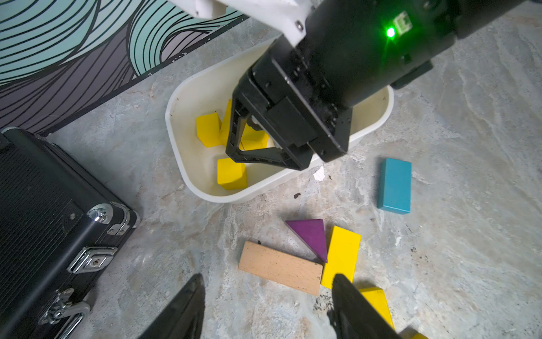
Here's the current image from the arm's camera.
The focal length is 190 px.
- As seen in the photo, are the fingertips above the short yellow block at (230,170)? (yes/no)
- No
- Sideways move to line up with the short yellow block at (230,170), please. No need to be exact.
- 2 inches left
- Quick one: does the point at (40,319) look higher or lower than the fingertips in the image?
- Lower
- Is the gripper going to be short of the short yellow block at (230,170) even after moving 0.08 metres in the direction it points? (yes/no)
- Yes
